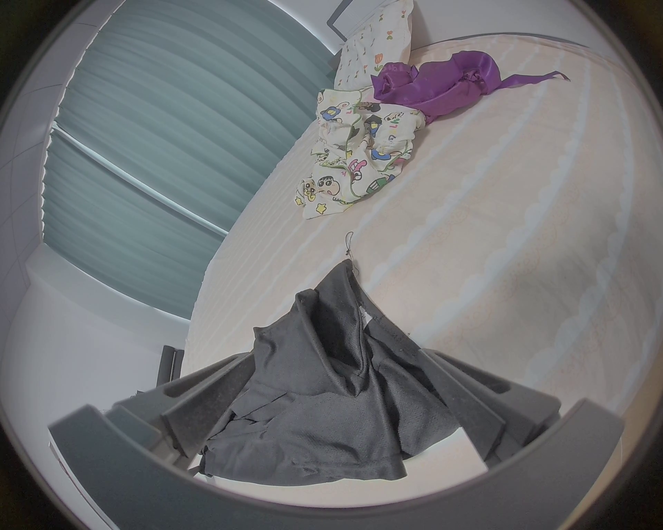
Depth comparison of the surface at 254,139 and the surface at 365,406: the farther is the surface at 254,139.
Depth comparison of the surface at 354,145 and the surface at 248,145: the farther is the surface at 248,145.
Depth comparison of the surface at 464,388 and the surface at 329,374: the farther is the surface at 329,374.
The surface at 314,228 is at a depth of 324 millimeters.
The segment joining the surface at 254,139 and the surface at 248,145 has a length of 64 millimeters.
